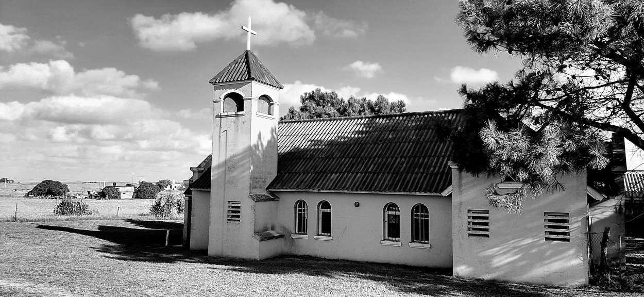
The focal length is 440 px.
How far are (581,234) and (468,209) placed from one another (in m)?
2.92

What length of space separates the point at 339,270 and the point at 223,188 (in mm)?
5808

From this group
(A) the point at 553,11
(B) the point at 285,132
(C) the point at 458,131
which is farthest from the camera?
(B) the point at 285,132

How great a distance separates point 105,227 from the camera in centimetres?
2734

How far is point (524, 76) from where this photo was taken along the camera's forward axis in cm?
1034

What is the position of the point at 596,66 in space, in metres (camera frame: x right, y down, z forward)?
(6.04, -1.80, 9.71)

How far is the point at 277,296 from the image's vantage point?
10.4 metres

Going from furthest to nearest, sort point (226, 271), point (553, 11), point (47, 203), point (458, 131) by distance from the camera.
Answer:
point (47, 203), point (226, 271), point (458, 131), point (553, 11)

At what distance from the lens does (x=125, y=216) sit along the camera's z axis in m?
36.1

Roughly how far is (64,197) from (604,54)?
39980 mm

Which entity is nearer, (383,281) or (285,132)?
(383,281)

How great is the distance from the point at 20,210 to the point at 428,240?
40.9 meters

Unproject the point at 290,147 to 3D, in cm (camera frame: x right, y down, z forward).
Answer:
(-139, -6, 1975)

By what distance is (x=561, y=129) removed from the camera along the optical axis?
8.98 m

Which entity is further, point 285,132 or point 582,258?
point 285,132

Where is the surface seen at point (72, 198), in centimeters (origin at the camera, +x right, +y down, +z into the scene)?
(-2173, 437, 3850)

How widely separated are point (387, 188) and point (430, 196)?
4.75ft

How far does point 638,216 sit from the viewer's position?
9258 millimetres

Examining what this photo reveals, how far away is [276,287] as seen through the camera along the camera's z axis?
11.3 metres

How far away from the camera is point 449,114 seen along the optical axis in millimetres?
18438

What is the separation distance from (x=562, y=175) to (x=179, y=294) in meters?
9.71

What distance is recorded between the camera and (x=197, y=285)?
38.0ft

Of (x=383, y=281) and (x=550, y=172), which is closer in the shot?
(x=550, y=172)
